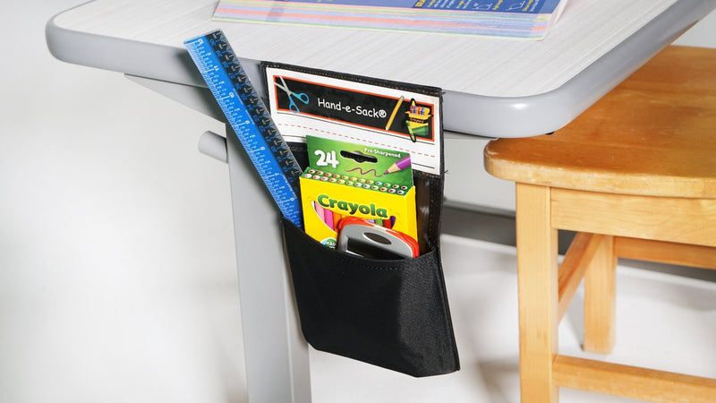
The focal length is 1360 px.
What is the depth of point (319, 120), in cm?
112.7
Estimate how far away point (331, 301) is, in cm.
124.0
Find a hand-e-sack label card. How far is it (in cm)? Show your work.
Position in the image: (357, 112)
Opposite edges: (268, 90), (439, 132)
Apparent size = √((439 - 268)² + (132 - 90)²) = 176 px
Physical size ≈ 14.2 cm
Depth = focal length · physical size / apparent size = 1360 · 14.2 / 176 = 109.7 cm
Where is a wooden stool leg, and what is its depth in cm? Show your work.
Position in the image: (600, 299)
Opposite edges: (597, 352), (604, 236)
Apparent size = √((604 - 597)² + (352 - 236)²) = 116 px
Physical size ≈ 14.3 cm
Depth = focal length · physical size / apparent size = 1360 · 14.3 / 116 = 167.7 cm
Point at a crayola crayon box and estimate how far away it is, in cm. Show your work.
Position in the image: (355, 188)
Opposite edges: (300, 183), (414, 193)
Apparent size = √((414 - 300)² + (193 - 183)²) = 114 px
Physical size ≈ 9.6 cm
Depth = focal length · physical size / apparent size = 1360 · 9.6 / 114 = 114.5 cm
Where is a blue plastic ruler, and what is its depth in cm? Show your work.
Position in the image: (249, 119)
Opposite edges: (202, 37), (301, 227)
Apparent size = √((301 - 202)² + (227 - 37)²) = 214 px
Physical size ≈ 18.1 cm
Depth = focal length · physical size / apparent size = 1360 · 18.1 / 214 = 115.0 cm
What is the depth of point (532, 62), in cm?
108.3
